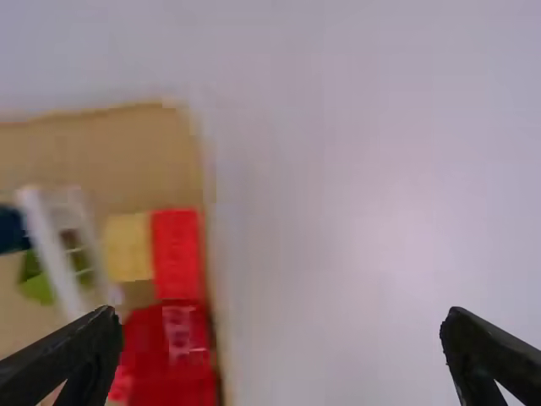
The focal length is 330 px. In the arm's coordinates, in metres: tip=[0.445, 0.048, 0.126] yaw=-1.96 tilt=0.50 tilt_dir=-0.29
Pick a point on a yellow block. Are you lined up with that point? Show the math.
Yellow block: at (128, 247)
Where the gripper would land: (290, 260)
Gap right in the picture ≈ -0.112 m
Gap up in the picture ≈ 0.011 m
Picture right, in the arm's axes = (cos(yaw), sin(yaw)) = (cos(-1.96), sin(-1.96)) = (-0.379, -0.925)
Picture up, in the arm's axes = (-sin(yaw), cos(yaw)) = (0.925, -0.379)
Move = gap right × picture right + gap up × picture up = -0.112 × (-0.379, -0.925) + 0.011 × (0.925, -0.379) = (0.053, 0.099) m
Target = tip + move = (0.445, 0.048) + (0.053, 0.099) = (0.498, 0.147) m
Distance to move = √(0.053² + 0.099²) = 0.112 m
Lined up (within 0.02 m)? 0.112 ≥ 0.02, so no
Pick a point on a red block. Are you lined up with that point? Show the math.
Red block: at (177, 254)
Where the gripper would land: (290, 260)
Gap right in the picture ≈ -0.079 m
Gap up in the picture ≈ 0.006 m
Picture right, in the arm's axes = (cos(yaw), sin(yaw)) = (cos(-1.96), sin(-1.96)) = (-0.379, -0.925)
Picture up, in the arm's axes = (-sin(yaw), cos(yaw)) = (0.925, -0.379)
Move = gap right × picture right + gap up × picture up = -0.079 × (-0.379, -0.925) + 0.006 × (0.925, -0.379) = (0.035, 0.071) m
Target = tip + move = (0.445, 0.048) + (0.035, 0.071) = (0.480, 0.119) m
Distance to move = √(0.035² + 0.071²) = 0.079 m
Lined up (within 0.02 m)? 0.079 ≥ 0.02, so no
